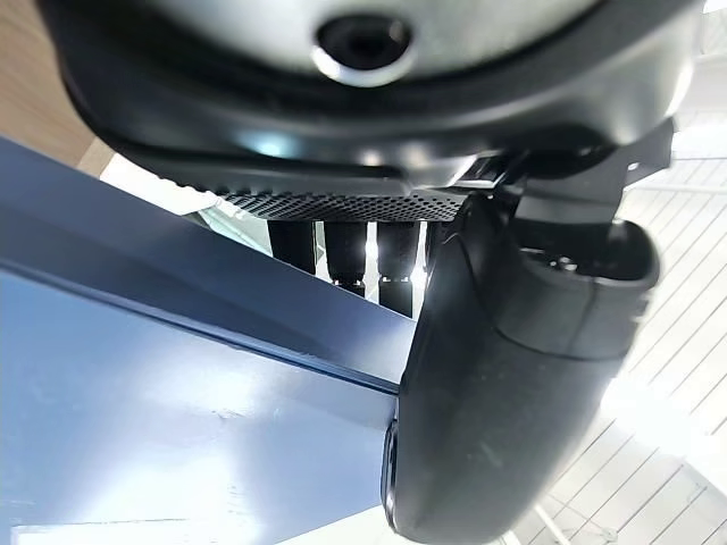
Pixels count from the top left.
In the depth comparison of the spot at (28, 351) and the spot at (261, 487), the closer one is the spot at (28, 351).
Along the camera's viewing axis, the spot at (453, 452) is 2.9 inches out.
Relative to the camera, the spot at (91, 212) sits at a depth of 3.1 inches.
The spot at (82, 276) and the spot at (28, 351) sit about 0.8 inches from each other.
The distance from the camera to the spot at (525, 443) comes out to 2.6 inches.
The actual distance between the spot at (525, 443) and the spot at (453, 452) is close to 0.6 inches.
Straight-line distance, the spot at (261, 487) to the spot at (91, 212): 4.7 inches.
